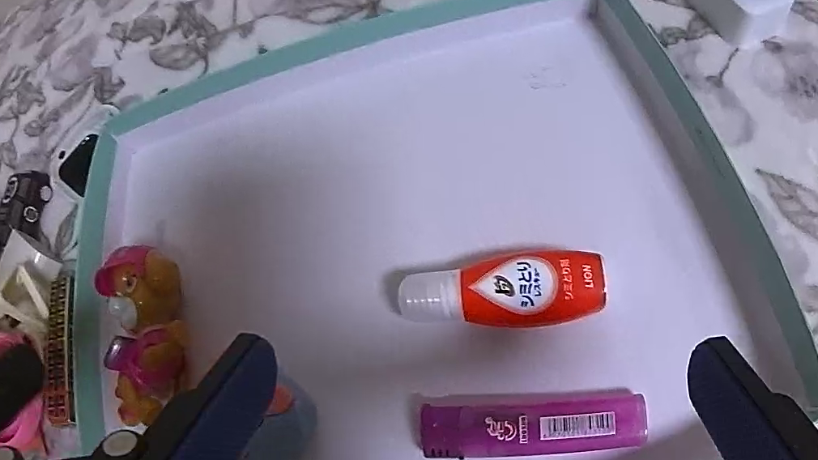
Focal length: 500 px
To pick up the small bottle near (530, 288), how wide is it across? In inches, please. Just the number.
1.0

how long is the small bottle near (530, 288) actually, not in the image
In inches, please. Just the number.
2.9

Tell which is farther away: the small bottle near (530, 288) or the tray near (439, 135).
tray

